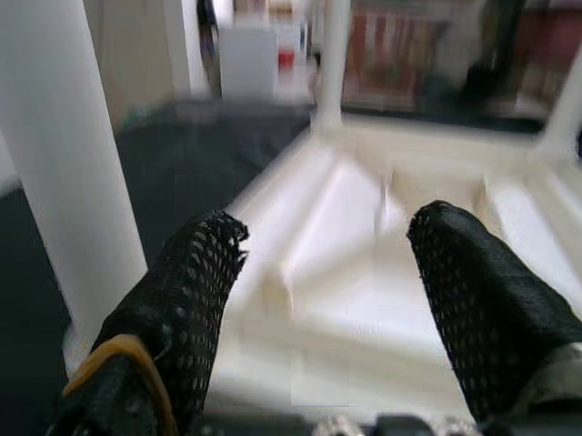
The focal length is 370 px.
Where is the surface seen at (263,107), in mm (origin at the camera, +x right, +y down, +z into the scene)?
(-62, -239, 844)

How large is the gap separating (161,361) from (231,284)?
0.114ft

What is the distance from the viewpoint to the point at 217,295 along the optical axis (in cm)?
8.0

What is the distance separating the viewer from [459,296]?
0.07 m

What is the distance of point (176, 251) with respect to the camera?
7.4 cm

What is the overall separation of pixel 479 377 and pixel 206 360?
0.167 feet

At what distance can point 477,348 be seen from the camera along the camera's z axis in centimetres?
6.6

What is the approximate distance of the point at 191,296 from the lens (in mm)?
66

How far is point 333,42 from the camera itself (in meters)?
0.48

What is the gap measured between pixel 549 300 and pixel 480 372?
18 mm

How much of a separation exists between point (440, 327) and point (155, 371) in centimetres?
5.9

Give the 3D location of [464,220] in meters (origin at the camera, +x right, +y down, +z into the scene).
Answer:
(0.039, 0.002, 0.082)

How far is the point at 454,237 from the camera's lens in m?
0.08

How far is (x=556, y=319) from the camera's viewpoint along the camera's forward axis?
5.7 cm

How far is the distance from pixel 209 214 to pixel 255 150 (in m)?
0.48

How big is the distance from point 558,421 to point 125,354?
0.203 ft

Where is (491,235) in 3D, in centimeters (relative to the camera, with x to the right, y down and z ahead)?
(4.2, 0.5, 7.7)

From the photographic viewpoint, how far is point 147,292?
63 millimetres
